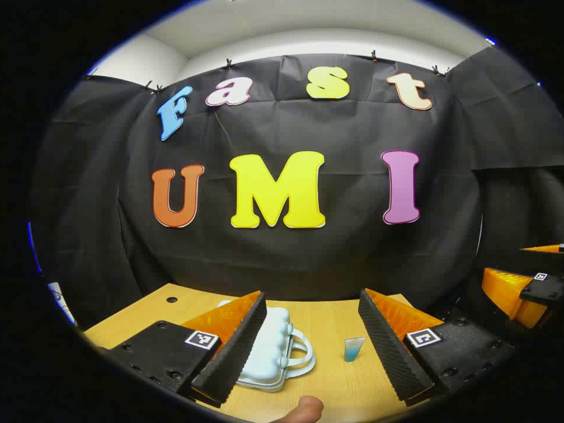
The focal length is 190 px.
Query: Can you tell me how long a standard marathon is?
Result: About 42.2 kilometres
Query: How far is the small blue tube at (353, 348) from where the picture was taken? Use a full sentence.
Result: By my estimate, the small blue tube at (353, 348) is 26.7 cm from the camera.
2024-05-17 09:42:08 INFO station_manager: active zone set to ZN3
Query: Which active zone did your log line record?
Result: ZN3
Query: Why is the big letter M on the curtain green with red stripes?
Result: The letter M is actually plain yellow, with no red stripes.
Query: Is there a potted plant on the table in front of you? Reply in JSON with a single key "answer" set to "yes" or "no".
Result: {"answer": "no"}
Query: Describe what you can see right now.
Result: Your gripper's two jaws reach over a wooden table holding a pale case with handles and a small bluish item, with colourful letters on a black curtain behind and a fingertip at the bottom edge.
